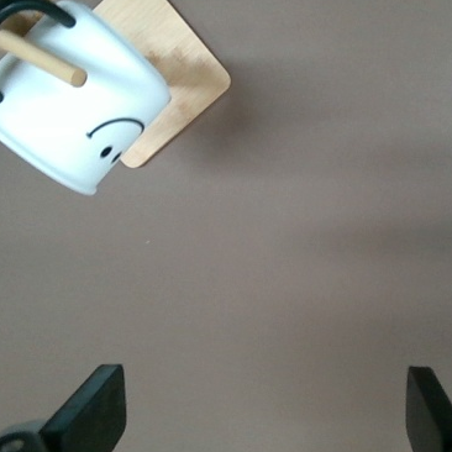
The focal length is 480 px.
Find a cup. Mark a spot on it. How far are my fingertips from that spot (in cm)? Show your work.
Where the fingertips would meet: at (266, 392), depth ~ 16.4 cm
Cup: at (72, 131), depth ~ 27.3 cm
Forward = object depth - fingertip depth = 27.3 - 16.4 = 10.9 cm
Right of the fingertips ~ -11.9 cm
Down from the fingertips ~ -10.8 cm
Straight-line distance = sqrt(forward**2 + right**2 + down**2) = sqrt(10.9**2 + (-11.9)**2 + (-10.8)**2) = 19.4 cm
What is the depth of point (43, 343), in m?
0.608
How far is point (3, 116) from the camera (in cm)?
26.8
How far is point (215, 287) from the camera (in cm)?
59.3
